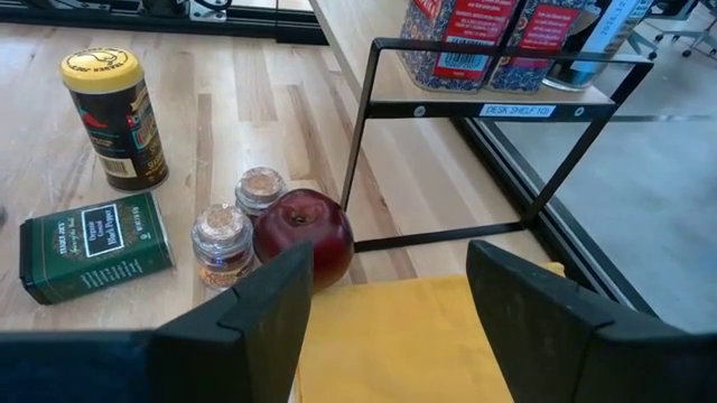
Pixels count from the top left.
If image x increased to the left instead, would the x of the yellow-lidded jar at x=103, y=73 minus the x of the red apple at x=305, y=217 be positive or negative?
Answer:
Positive.
Looking through the back of a transparency of this image, is the yellow-lidded jar at x=103, y=73 on the right or left of the red apple at x=305, y=217?
Answer:
Right.
